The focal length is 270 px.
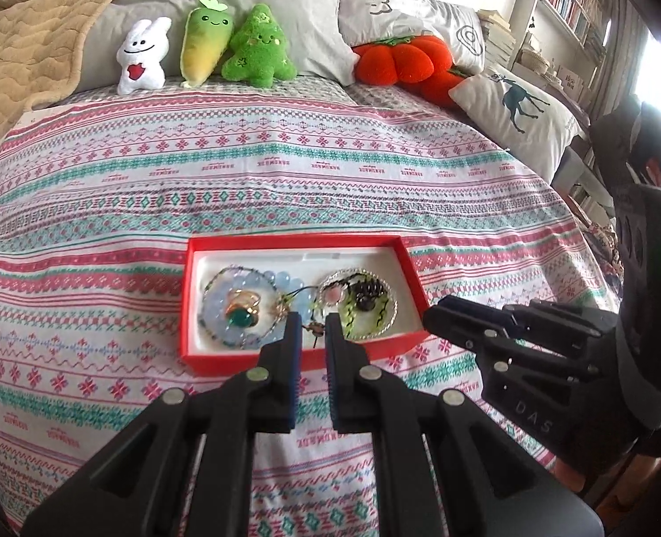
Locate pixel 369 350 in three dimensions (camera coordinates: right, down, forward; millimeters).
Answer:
(28, 59, 188)

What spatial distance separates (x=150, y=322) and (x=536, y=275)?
1.604 feet

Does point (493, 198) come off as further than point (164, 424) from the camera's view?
Yes

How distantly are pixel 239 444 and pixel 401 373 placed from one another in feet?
0.624

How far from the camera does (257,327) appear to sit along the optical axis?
17.4 cm

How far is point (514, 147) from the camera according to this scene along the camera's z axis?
566 millimetres

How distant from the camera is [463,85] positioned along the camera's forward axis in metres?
0.593

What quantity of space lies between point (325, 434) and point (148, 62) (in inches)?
25.86

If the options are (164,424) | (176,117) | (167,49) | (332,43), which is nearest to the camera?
(164,424)

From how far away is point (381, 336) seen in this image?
0.197 m

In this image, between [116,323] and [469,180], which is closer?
[116,323]

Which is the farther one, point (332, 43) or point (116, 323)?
point (332, 43)

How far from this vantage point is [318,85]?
1.826 feet

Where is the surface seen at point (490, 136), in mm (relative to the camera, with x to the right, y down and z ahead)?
(463, -363, 610)

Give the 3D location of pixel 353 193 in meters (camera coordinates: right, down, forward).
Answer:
(0.029, -0.095, 0.335)

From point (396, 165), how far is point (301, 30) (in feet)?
1.458

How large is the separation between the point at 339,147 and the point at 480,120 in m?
0.539

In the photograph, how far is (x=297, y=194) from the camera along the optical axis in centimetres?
30.0

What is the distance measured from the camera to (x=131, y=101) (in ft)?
0.925

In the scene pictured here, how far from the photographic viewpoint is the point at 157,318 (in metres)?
0.187

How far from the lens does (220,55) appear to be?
0.403 meters

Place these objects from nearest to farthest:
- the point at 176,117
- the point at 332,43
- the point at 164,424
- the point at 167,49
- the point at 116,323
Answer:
1. the point at 164,424
2. the point at 116,323
3. the point at 176,117
4. the point at 167,49
5. the point at 332,43
